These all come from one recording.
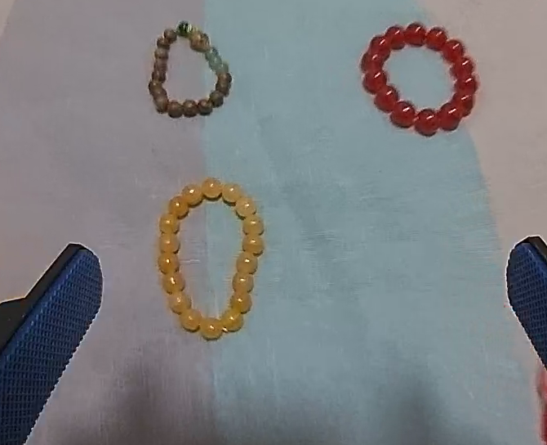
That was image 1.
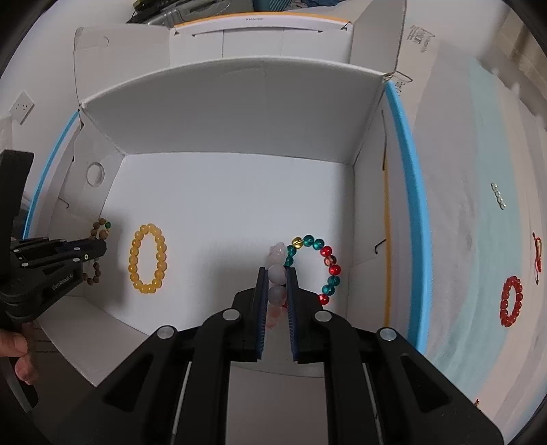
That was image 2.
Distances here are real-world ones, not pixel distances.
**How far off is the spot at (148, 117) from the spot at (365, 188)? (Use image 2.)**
236 millimetres.

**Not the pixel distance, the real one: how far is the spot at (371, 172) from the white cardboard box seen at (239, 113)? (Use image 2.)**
129 millimetres.

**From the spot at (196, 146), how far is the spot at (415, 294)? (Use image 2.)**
251 millimetres.

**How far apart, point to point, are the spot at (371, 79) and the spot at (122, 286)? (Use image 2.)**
314 millimetres.

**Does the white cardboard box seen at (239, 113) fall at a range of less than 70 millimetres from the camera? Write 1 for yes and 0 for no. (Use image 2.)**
0

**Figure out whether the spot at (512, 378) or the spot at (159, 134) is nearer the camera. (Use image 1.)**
The spot at (512, 378).

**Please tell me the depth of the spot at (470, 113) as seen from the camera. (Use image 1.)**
267 millimetres.

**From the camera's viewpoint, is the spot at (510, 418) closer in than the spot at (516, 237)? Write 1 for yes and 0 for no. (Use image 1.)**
1

